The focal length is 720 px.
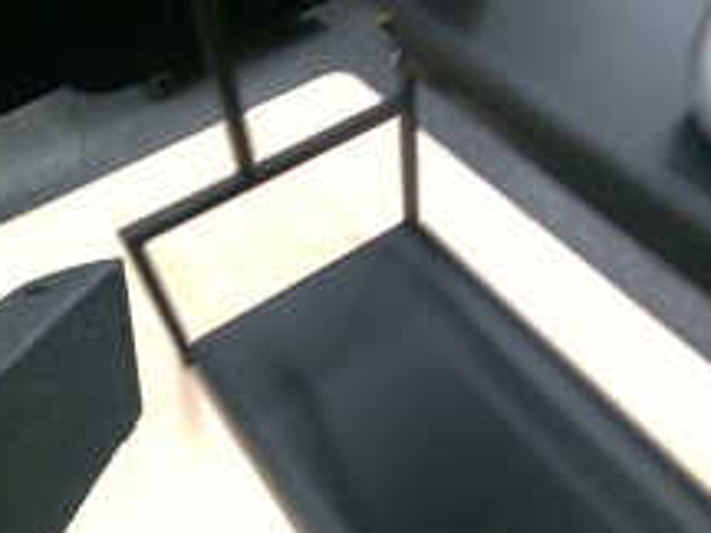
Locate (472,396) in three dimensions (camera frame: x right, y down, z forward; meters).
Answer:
(0.079, 0.086, 0.475)

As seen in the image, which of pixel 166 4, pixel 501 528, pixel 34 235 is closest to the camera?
pixel 501 528

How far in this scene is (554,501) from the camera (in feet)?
1.393

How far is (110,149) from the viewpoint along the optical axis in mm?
1626

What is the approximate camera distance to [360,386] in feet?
1.590

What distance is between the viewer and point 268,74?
1.710 metres

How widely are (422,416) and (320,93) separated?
36.8cm

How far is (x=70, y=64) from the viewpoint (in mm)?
1428

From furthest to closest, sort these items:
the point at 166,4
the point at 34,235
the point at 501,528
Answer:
the point at 166,4, the point at 34,235, the point at 501,528

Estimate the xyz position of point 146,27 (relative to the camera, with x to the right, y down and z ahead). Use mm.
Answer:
(-422, -488, 1475)

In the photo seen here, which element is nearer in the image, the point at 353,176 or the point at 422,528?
the point at 422,528

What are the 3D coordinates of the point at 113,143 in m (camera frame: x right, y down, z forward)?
(-0.538, -0.278, 1.641)

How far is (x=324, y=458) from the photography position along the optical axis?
17.85 inches

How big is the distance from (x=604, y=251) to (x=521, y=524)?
3.467ft

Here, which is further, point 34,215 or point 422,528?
point 34,215

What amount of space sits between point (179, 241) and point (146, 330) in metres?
0.088

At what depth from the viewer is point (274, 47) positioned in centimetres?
178.5

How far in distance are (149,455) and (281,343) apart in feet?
0.362

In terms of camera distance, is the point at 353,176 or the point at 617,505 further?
the point at 353,176

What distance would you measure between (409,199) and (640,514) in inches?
10.89

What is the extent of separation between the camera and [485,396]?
47.4cm

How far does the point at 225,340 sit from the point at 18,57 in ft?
3.587

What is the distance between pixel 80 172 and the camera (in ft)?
5.180
